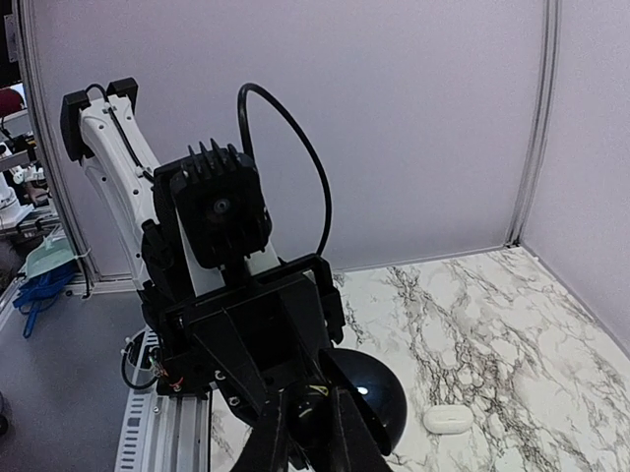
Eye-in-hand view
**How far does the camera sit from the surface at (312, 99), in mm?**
559 mm, roughly.

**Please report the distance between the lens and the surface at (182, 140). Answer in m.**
About 0.554 m from the camera.

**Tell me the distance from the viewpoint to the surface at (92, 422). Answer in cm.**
That's 36.7 cm.

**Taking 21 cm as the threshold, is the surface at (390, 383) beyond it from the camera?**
No.

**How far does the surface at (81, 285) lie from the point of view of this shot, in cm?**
Roughly 63.2 cm from the viewpoint.

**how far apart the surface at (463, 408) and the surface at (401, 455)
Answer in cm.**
Somewhere around 10.3 cm.

